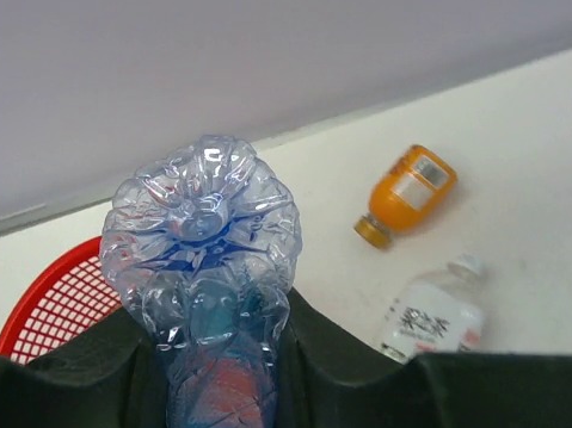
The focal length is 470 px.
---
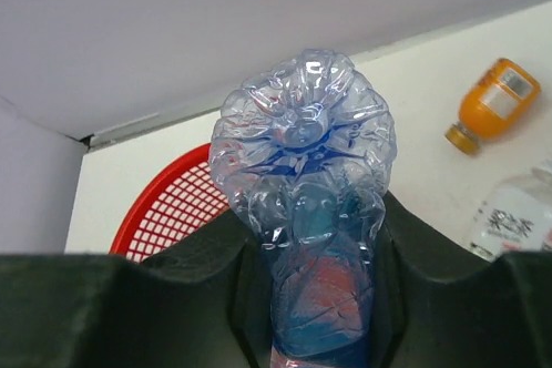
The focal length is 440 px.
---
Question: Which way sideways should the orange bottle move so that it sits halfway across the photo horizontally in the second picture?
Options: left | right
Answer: left

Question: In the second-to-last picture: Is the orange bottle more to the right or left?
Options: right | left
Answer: right

